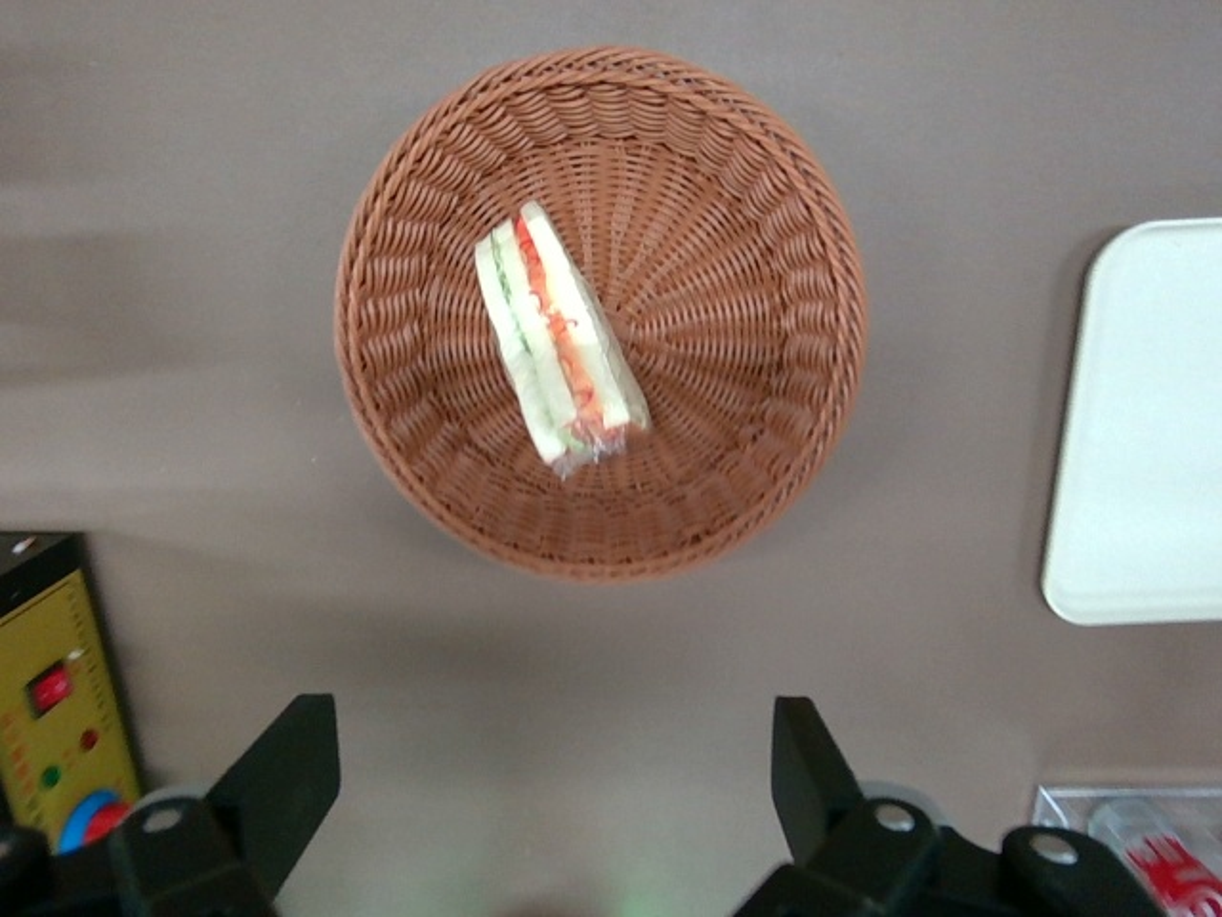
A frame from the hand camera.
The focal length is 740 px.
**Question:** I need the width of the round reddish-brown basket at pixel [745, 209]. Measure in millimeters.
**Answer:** 289

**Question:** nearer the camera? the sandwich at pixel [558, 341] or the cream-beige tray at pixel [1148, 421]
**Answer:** sandwich

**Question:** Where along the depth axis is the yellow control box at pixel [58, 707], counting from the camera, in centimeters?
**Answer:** 48.5

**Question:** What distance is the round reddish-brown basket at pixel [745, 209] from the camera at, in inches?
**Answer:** 16.7

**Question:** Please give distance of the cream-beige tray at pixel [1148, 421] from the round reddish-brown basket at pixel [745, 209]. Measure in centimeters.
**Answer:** 29.7

